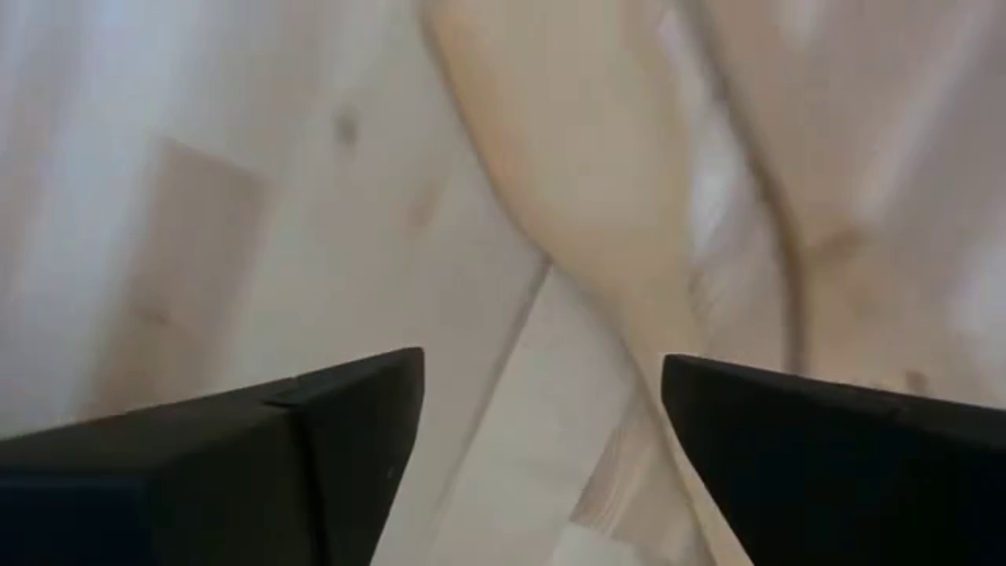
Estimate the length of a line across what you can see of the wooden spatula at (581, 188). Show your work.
True span ≈ 5.9 cm
Opposite edges: (513, 215), (688, 146)
Span in pixels = √((688 - 513)² + (215 - 146)²) = 188 px
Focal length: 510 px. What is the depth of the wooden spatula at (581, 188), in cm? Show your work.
Depth = focal length × true span / span in pixels = 510 × 5.9 / 188 = 16.0 cm
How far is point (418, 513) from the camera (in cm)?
18.5
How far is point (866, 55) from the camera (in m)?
0.15
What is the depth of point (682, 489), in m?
0.18
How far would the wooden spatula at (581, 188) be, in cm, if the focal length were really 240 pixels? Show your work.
Depth = focal length × true span / span in pixels = 240 × 5.9 / 188 = 7.5 cm
